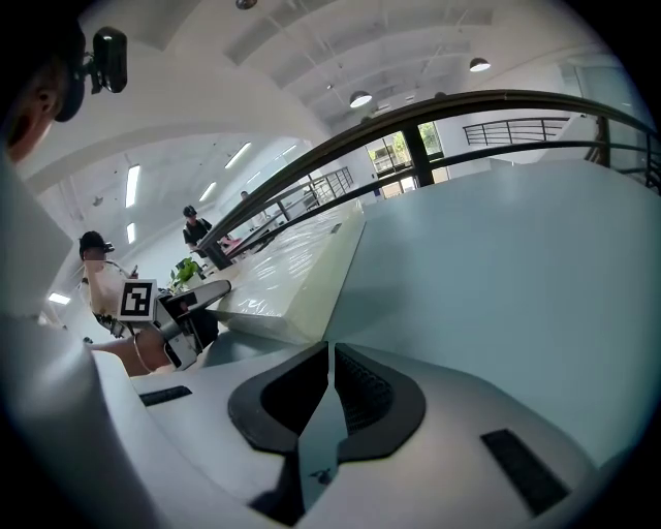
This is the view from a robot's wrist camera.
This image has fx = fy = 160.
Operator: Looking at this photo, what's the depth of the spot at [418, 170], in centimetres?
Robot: 51.4
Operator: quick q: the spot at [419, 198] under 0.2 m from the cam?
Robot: no
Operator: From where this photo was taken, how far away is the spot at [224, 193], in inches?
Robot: 183.5
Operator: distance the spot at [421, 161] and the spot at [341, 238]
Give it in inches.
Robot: 22.1
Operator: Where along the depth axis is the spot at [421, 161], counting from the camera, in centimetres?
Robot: 48.7
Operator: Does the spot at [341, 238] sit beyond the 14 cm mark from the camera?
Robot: yes
